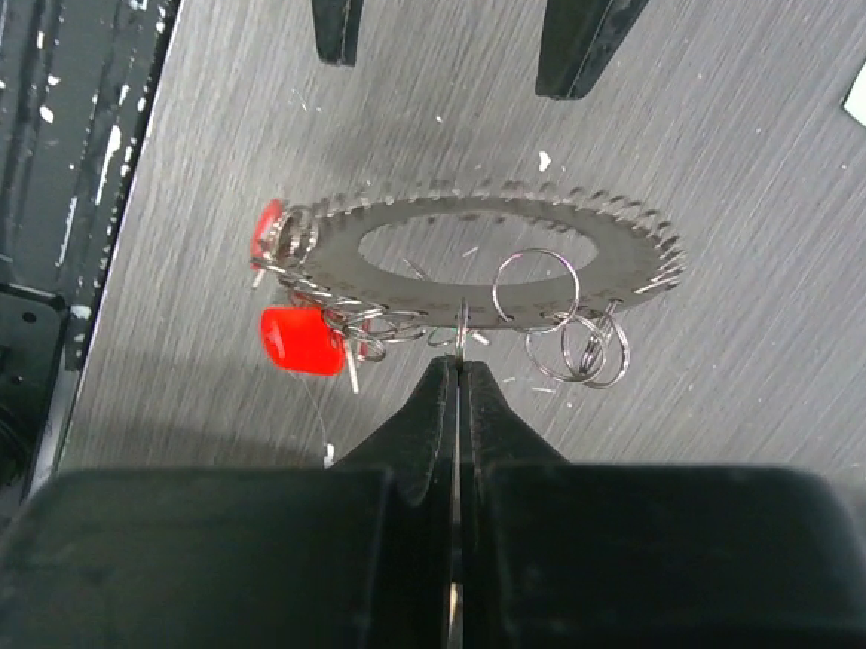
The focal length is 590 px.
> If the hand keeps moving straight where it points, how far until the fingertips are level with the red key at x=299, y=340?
2.7 centimeters along the approach axis.
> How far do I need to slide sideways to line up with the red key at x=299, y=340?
Roughly 5.1 centimeters to the left for the red key at x=299, y=340.
